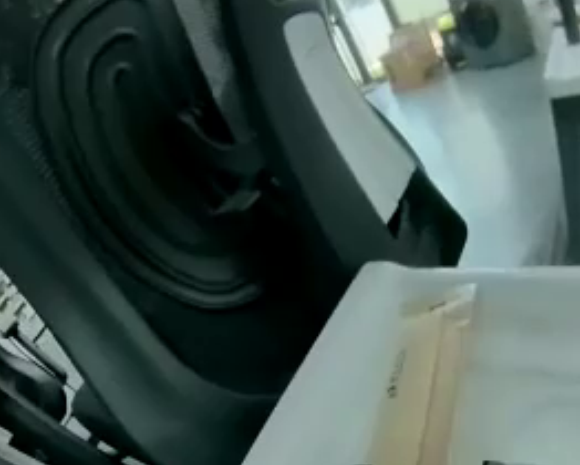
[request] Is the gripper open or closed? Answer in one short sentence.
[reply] The gripper's jaws can't be clearly made out here, so I can't tell.
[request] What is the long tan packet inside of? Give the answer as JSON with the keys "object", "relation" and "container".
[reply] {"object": "long tan packet", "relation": "in", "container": "white bin"}
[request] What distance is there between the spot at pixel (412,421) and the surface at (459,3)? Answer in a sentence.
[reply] The vector from the spot at pixel (412,421) to the surface at (459,3) has a length of 384.9 cm.
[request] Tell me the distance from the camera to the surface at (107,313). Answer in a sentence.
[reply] Measured from the camera, the surface at (107,313) is 19.2 cm away.
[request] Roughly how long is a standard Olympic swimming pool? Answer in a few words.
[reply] About 50 metres
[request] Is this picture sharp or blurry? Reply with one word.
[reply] Blurry
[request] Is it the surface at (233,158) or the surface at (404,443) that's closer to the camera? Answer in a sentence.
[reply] In this photo, of the surface at (233,158) and the surface at (404,443), the one closer to the camera is the surface at (404,443).
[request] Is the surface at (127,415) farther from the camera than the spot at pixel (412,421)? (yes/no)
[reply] Yes
